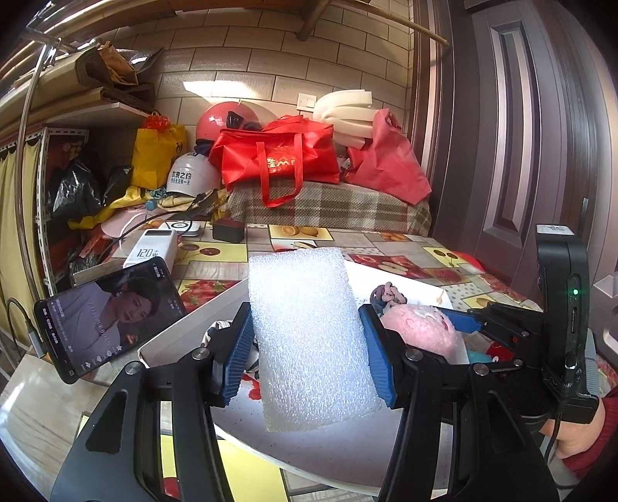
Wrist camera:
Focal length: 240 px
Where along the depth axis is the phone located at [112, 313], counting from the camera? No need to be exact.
About 0.16 metres from the camera.

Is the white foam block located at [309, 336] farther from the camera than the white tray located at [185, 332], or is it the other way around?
The white tray is the more distant one.

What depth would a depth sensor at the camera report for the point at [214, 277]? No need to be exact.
I'd say 0.34 metres.

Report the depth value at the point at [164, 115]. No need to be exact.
0.80 metres.

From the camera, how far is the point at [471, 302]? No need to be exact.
Roughly 0.37 metres from the viewpoint.

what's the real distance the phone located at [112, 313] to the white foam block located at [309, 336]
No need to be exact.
About 0.19 metres apart.

